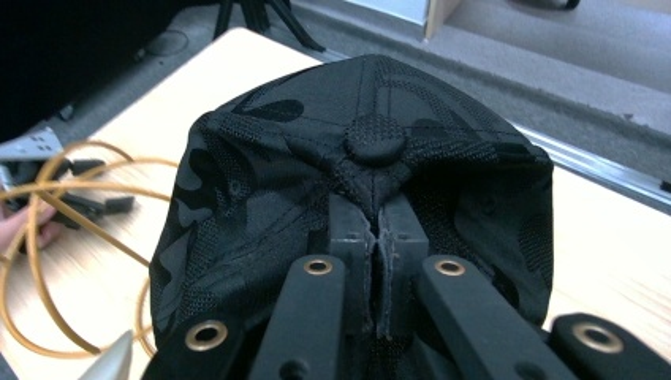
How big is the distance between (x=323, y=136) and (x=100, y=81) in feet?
6.116

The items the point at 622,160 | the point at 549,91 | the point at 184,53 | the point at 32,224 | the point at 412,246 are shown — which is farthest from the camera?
the point at 184,53

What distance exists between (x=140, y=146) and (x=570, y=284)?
630 millimetres

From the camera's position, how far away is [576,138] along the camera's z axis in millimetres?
1201

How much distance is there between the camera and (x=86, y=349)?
0.383 meters

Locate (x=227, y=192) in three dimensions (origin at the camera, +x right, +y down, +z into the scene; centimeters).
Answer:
(-4.0, 0.1, 12.7)

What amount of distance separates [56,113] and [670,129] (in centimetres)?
236.7

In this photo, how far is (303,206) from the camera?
0.106 m

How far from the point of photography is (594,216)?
1.399 feet

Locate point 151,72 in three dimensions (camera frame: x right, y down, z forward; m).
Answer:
(-0.890, -0.570, 1.656)

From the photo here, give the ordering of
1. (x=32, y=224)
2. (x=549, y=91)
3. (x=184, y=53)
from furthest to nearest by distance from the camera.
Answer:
(x=184, y=53)
(x=549, y=91)
(x=32, y=224)

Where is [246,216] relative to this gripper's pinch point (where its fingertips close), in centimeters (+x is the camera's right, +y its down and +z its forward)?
(-3.9, 0.2, 0.5)

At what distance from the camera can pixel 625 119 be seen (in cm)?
121.9

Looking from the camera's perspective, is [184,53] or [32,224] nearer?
[32,224]

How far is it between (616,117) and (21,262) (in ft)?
5.486

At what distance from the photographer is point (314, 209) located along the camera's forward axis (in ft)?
0.337

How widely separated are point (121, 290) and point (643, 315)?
1.965ft

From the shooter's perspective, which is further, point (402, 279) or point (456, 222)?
point (456, 222)

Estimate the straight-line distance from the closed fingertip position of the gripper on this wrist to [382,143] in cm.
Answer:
2.7

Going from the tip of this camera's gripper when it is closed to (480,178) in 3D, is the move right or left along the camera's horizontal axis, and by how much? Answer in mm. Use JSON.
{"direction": "right", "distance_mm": 38}

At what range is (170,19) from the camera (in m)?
1.682

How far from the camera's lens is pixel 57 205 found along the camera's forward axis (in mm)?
405

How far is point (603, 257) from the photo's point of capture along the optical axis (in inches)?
15.75

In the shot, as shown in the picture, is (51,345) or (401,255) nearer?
(401,255)

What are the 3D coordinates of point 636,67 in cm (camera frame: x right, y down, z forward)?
(118.2, -47.9, 133.8)

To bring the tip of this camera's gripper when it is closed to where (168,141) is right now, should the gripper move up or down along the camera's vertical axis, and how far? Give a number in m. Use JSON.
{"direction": "up", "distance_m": 0.084}
